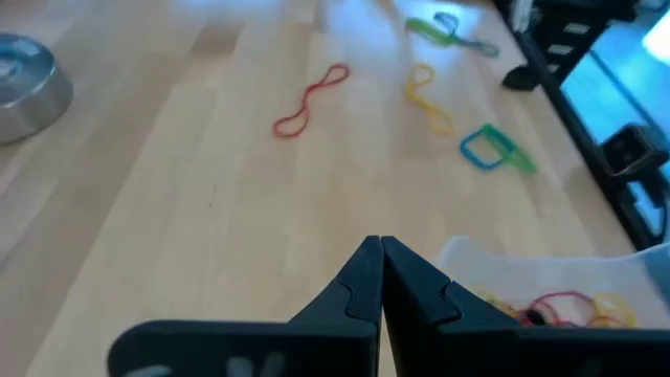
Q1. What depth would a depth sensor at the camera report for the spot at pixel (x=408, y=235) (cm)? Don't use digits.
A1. twenty-nine centimetres

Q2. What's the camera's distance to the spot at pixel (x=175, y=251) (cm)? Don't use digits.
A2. twenty-five centimetres

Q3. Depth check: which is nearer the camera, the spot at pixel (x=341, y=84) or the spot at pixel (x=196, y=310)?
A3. the spot at pixel (x=196, y=310)

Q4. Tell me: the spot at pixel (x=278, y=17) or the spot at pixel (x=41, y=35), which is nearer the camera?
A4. the spot at pixel (x=41, y=35)

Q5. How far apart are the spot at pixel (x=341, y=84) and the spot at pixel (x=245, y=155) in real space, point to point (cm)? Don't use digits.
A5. sixteen centimetres

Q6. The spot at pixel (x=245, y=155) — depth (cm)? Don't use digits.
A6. thirty-two centimetres

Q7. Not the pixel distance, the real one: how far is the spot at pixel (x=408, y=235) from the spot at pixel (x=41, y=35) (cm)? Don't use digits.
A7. forty-six centimetres

